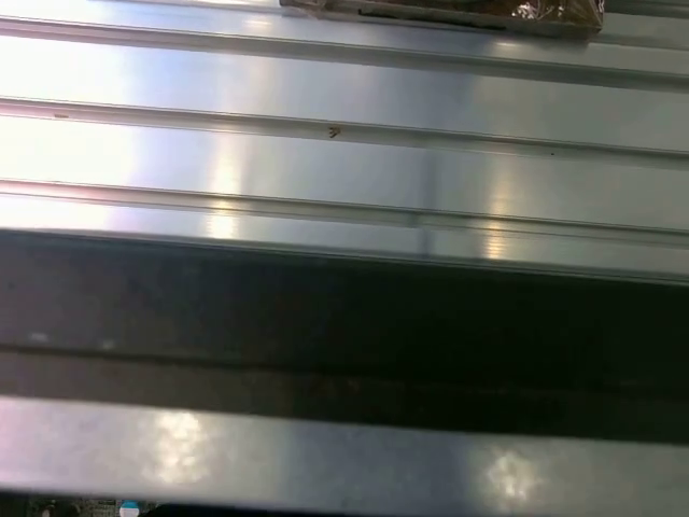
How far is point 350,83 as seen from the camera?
8.54 inches

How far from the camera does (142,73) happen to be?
21.4 centimetres

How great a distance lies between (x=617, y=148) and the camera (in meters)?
0.22

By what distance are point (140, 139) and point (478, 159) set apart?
173 mm

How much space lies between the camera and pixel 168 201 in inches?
8.51

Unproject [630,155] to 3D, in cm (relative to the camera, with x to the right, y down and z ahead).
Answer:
(15.0, -5.7, 22.0)

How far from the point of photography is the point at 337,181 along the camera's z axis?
0.22 metres

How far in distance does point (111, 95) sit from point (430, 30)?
0.17 metres

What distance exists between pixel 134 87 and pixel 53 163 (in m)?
0.06

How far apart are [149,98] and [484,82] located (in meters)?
0.17

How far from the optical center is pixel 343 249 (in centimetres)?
21.8

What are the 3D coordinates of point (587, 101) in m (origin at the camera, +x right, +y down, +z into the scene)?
(0.127, -0.085, 0.219)

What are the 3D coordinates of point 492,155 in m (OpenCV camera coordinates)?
(0.077, -0.056, 0.219)

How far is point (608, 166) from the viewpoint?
0.22 meters

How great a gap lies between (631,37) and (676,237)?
0.11m

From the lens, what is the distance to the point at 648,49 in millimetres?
221

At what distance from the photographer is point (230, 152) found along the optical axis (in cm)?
21.7

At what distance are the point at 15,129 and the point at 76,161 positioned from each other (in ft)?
0.11
